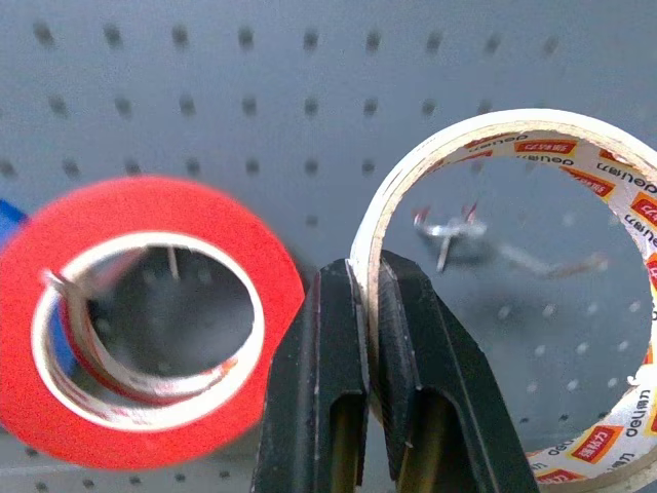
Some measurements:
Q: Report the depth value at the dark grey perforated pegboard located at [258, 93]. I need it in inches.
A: The depth is 6.3 in.
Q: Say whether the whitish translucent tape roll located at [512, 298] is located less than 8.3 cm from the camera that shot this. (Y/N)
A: N
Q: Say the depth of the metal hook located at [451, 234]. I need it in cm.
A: The metal hook located at [451, 234] sits about 18.0 cm away.
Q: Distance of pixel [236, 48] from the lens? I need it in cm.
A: Around 15.3 cm.
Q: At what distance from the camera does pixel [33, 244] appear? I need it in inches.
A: 5.0 in.
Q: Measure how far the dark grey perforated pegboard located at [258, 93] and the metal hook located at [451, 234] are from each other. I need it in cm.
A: Just about 10.1 cm.
